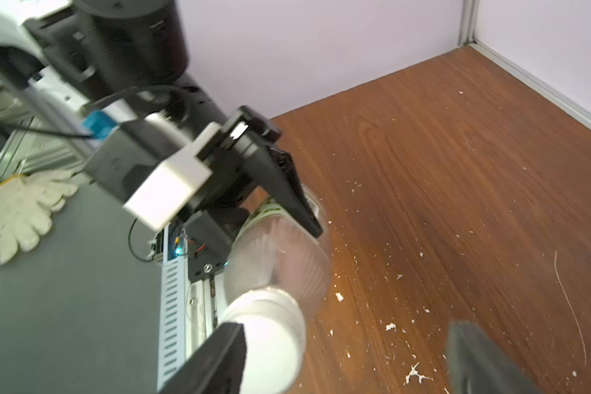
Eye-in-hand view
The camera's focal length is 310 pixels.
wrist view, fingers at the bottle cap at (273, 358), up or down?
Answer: Down
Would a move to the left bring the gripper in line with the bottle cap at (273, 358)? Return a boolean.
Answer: True
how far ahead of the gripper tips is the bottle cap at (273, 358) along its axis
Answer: Approximately 1.9 centimetres
